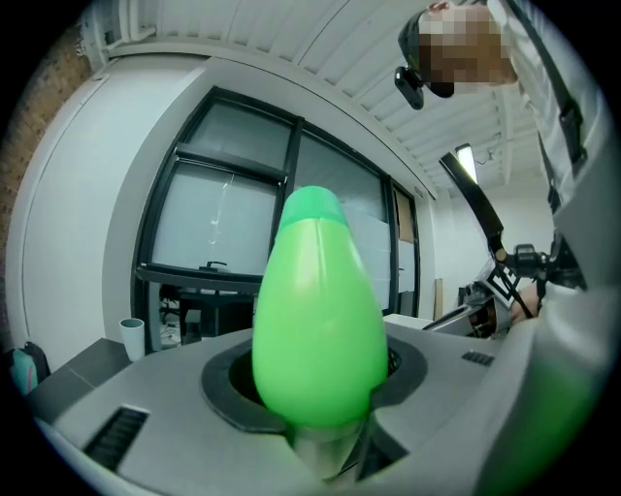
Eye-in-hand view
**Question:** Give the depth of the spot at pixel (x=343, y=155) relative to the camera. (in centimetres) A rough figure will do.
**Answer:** 166 cm

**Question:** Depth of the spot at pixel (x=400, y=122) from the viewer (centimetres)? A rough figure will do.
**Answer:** 133 cm

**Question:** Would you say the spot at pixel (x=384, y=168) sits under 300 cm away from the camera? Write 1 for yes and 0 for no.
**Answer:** 1

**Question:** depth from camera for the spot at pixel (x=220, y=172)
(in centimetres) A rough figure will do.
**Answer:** 89 cm

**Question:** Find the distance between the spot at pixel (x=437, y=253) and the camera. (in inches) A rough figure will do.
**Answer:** 84 in

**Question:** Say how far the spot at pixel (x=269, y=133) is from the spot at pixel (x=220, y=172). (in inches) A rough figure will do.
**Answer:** 26 in

